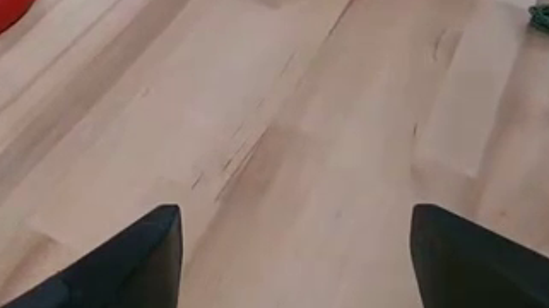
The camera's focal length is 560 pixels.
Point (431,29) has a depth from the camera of 44.1 cm.
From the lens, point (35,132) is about 35.3 cm away.
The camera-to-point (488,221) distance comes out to 34.1 cm.
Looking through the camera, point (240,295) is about 30.1 cm away.
